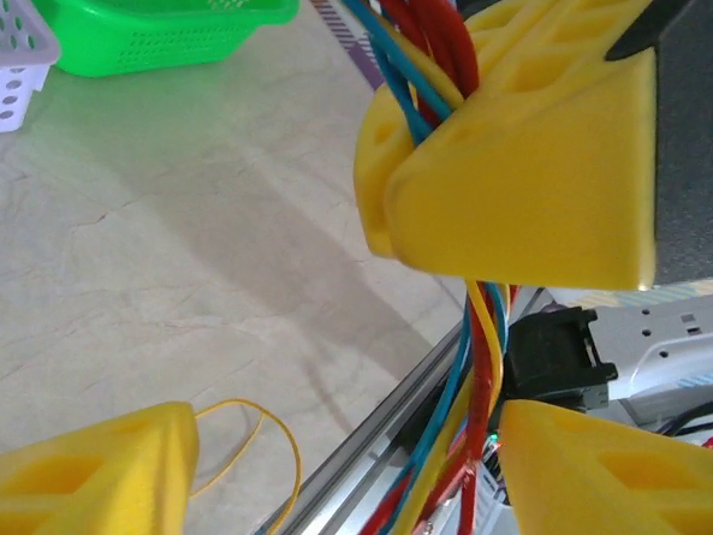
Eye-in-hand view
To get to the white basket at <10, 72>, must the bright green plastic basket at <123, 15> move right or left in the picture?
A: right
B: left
B
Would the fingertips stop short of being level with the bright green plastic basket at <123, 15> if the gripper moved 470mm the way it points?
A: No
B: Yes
A
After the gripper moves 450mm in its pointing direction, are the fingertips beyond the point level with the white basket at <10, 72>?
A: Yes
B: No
A
